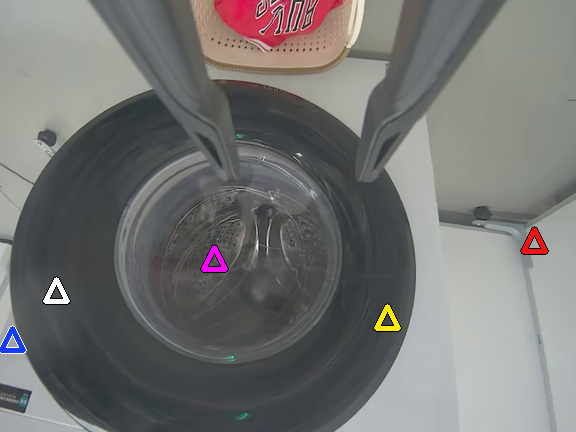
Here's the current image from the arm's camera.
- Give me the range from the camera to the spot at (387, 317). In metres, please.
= 0.348
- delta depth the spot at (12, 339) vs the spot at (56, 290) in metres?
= 0.045
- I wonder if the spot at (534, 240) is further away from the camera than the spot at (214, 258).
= yes
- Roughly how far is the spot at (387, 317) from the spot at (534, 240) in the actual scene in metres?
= 0.935
